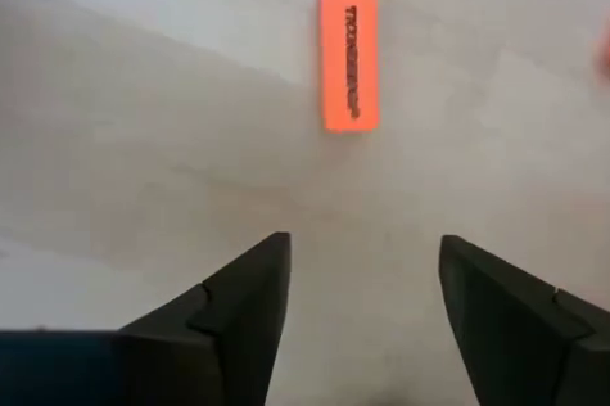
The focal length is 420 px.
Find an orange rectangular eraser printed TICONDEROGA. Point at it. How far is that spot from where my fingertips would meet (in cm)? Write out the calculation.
Where the fingertips would meet: pixel (363, 251), depth ≈ 11.0 cm
Orange rectangular eraser printed TICONDEROGA: pixel (348, 21), depth ≈ 16.3 cm
Forward = object depth - fingertip depth = 16.3 - 11.0 = 5.3 cm
Right of the fingertips ≈ -0.1 cm
Down from the fingertips ≈ -8.1 cm
Straight-line distance = sqrt(forward^2 + right^2 + down^2) = sqrt(5.3^2 + (-0.1)^2 + (-8.1)^2) = 9.7 cm
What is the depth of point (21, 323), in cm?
17.5
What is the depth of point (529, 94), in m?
0.191
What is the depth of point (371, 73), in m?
0.166
